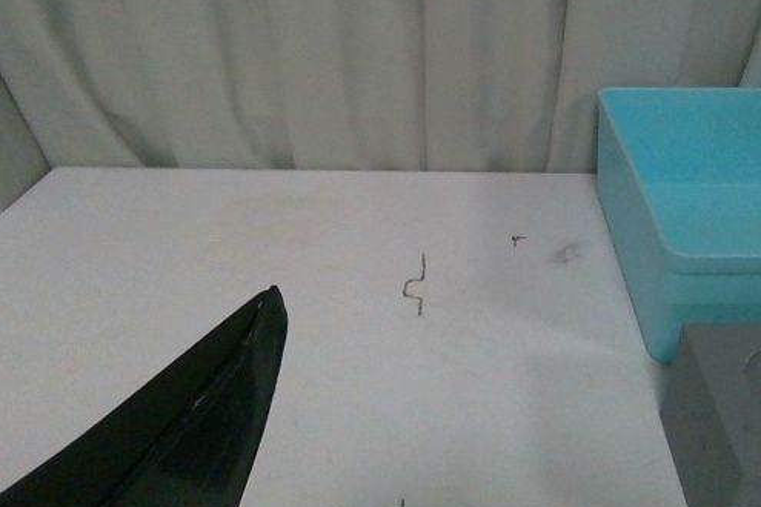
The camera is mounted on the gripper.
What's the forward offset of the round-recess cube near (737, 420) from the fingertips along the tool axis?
About 4.3 inches.
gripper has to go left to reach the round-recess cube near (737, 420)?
Nope.
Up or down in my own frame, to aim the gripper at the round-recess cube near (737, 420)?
Down.
